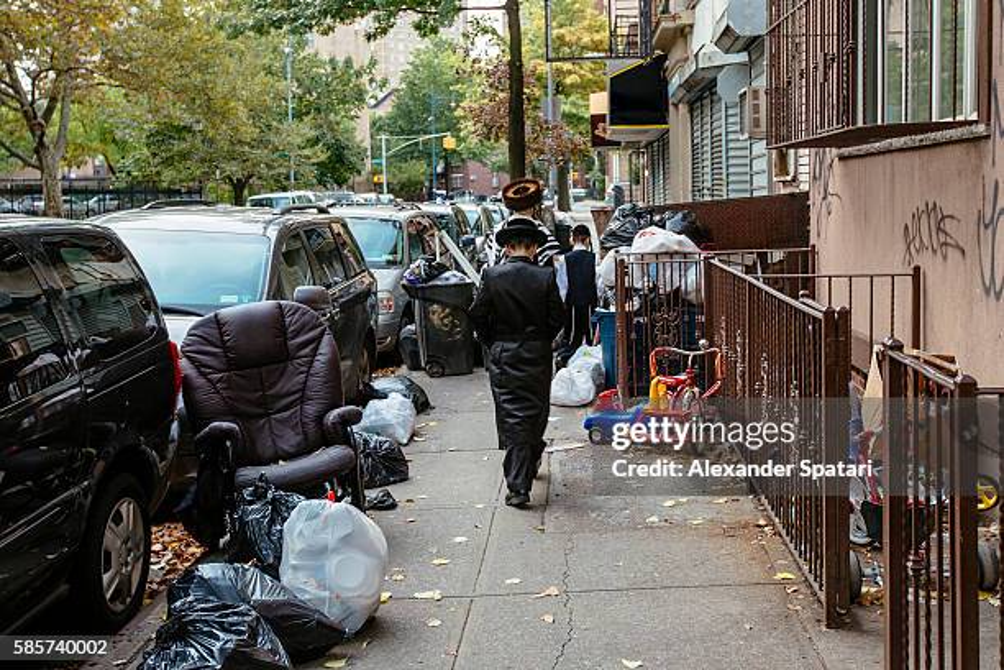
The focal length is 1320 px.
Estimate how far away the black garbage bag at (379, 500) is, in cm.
800.0
